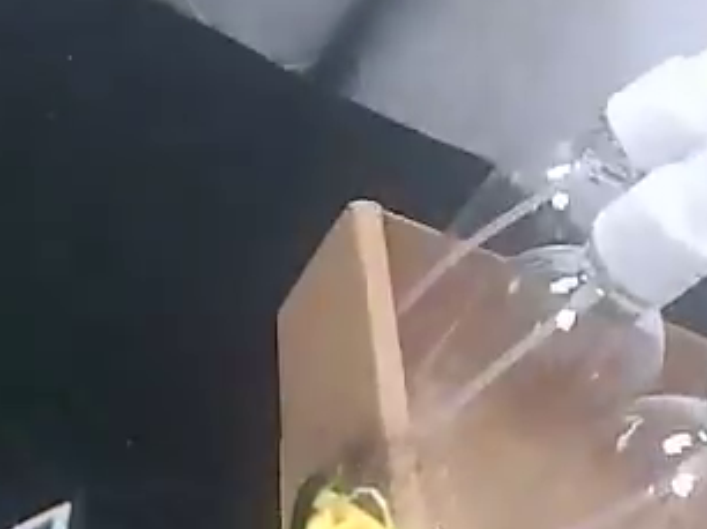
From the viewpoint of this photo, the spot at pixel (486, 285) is 25.5cm away.
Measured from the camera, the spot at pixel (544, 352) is 23.5cm away.
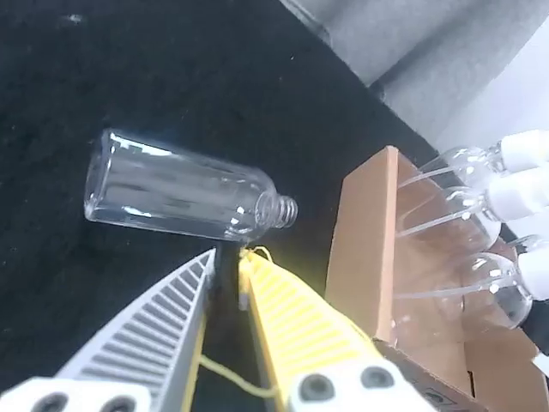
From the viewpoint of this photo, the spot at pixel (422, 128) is 58.9cm away.
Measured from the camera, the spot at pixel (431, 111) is 56.9cm away.
